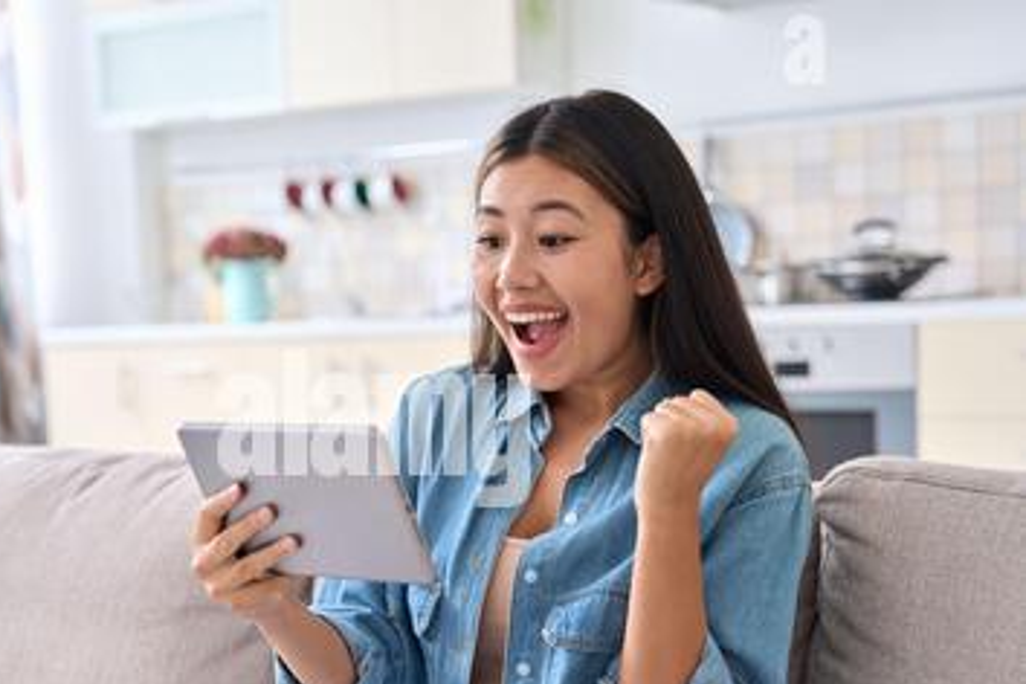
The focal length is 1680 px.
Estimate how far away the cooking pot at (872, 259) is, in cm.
367.6
